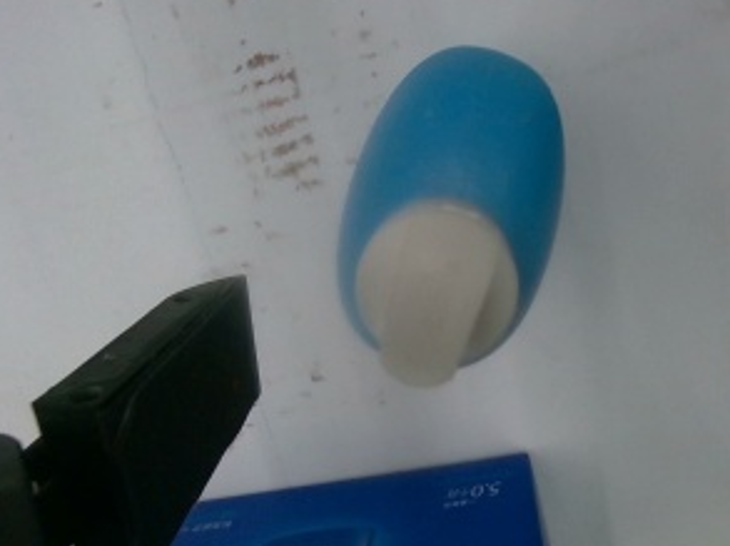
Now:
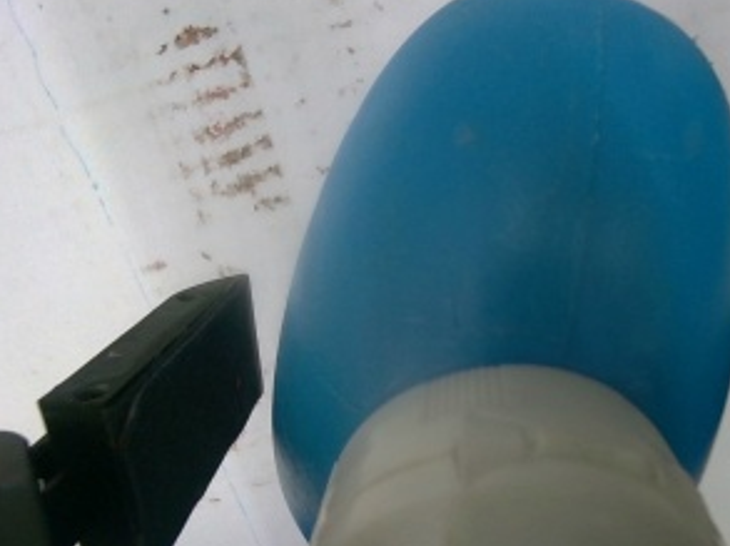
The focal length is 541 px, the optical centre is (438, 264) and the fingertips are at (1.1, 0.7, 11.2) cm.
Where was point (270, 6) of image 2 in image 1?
[317, 41]
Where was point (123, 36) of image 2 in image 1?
[210, 59]
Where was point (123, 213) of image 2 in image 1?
[198, 188]
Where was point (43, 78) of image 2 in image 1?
[149, 87]
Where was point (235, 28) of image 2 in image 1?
[292, 56]
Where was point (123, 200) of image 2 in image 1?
[199, 179]
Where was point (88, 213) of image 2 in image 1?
[172, 188]
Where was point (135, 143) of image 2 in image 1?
[212, 136]
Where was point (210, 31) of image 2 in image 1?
[273, 57]
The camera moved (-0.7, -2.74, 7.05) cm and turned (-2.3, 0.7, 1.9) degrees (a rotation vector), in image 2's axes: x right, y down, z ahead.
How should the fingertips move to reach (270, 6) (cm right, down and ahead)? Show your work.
Same point in image 1: (317, 41)
Lens distortion: small
With the camera's turn undone = (317, 41) rotated by (2.3, -0.7, -1.9) degrees = (300, 19)
Shift in x = 300 - 270 = 30 px
Pixels from centre = 300 - 438 = -138 px
Depth = (focal length * move right - pixels from centre * move ahead) / shift = (541 * (-0.7) - (-138) * 7.05) / 30 = (-378.7 - (-972.9)) / 30 = 594.2 / 30 = 19.8 cm
Right of the camera = (x - centre x) * depth / focal length = (270 - 438) * 19.8 / 541 = -6.1 cm
Down from the camera = (y - centre y) * depth / focal length = (6 - 264) * 19.8 / 541 = -9.4 cm
Offset = (right, down, depth) - fingertips = (-6.1, -9.4, 19.8) - (1.1, 0.7, 11.2) = (-7.2, -10.1, 8.6) cm
Between the fingers? no
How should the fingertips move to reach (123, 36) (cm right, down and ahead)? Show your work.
Same point in image 1: (210, 59)
Lens distortion: small
With the camera's turn undone = (210, 59) rotated by (2.3, -0.7, -1.9) degrees = (191, 41)
Shift in x = 191 - 123 = 68 px
Pixels from centre = 191 - 438 = -247 px
Depth = (focal length * move right - pixels from centre * move ahead) / shift = (541 * (-0.7) - (-247) * 7.05) / 68 = (-378.7 - (-1741.35)) / 68 = 1362.65 / 68 = 20.0 cm
Right of the camera ≈ -11.8 cm
Down from the camera ≈ -8.5 cm
Offset = (right, down, depth) - fingertips = (-11.8, -8.5, 20.0) - (1.1, 0.7, 11.2) = (-12.9, -9.2, 8.8) cm
Between the fingers? no
